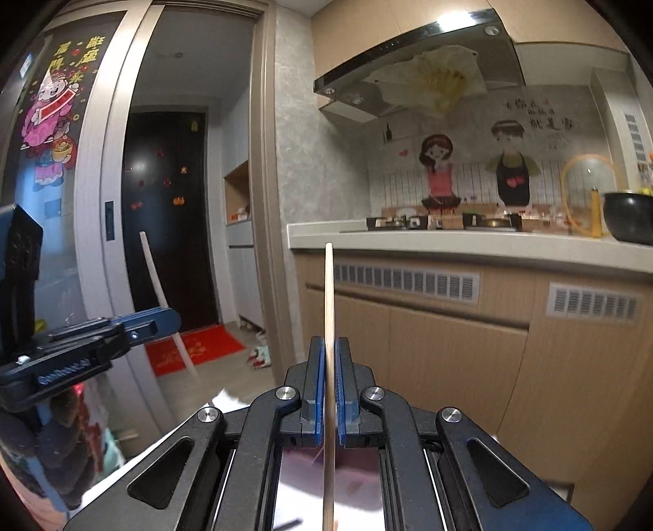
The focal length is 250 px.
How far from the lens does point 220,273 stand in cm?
225.9

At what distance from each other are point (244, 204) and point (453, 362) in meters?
2.17

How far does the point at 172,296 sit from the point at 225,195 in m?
1.08

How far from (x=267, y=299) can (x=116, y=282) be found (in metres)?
0.69

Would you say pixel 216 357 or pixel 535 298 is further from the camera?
pixel 216 357

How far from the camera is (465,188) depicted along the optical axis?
102.4 centimetres

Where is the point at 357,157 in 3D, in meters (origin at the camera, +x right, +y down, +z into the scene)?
(0.178, -0.705, 1.365)

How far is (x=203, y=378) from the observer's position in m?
1.43

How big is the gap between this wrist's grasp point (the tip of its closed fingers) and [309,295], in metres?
0.99

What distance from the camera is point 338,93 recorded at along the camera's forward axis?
97.8 cm

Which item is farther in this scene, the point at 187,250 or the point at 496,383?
the point at 187,250

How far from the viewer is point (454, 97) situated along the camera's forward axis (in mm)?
781

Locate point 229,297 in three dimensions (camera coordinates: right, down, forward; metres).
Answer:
(-0.961, 0.197, 2.342)

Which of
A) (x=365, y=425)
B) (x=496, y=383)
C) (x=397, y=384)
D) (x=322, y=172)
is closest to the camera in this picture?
(x=365, y=425)

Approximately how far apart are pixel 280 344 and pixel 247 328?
4.051ft

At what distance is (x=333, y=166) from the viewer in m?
1.25

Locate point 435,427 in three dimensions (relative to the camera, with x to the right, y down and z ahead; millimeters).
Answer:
(34, 48, 64)

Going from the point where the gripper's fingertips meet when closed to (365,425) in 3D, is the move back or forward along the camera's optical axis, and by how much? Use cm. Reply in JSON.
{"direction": "back", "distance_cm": 6.0}

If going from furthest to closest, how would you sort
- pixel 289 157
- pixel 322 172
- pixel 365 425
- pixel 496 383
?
pixel 322 172 > pixel 289 157 > pixel 496 383 > pixel 365 425

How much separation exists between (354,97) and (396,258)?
897 millimetres

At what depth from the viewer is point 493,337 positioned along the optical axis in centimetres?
54.4

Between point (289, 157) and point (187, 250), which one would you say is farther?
point (187, 250)

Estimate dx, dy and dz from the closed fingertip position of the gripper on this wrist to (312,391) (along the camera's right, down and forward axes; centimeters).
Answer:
(-0.6, 0.3, -4.8)

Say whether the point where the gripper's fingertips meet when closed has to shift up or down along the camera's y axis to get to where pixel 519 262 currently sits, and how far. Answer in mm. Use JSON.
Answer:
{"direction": "up", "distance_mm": 70}

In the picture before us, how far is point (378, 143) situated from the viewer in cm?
132.9

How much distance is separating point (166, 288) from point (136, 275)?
1.100ft

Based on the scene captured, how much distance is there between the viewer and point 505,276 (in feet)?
1.65
